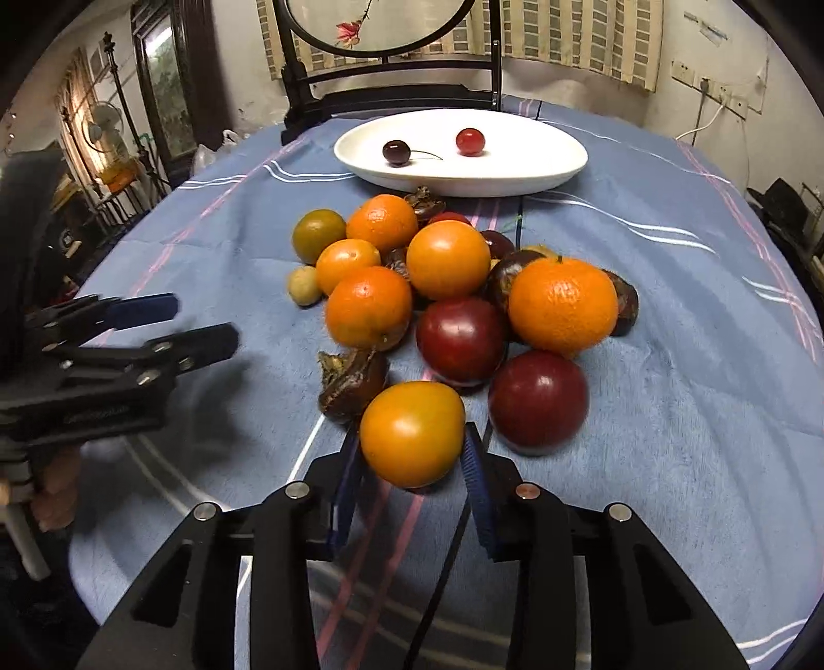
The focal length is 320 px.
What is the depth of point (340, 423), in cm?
13.5
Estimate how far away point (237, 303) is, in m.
0.188
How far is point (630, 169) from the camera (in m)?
0.283
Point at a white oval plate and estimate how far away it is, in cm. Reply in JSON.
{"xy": [464, 188], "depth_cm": 20.2}
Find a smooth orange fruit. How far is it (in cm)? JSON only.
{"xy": [412, 432], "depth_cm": 9.8}
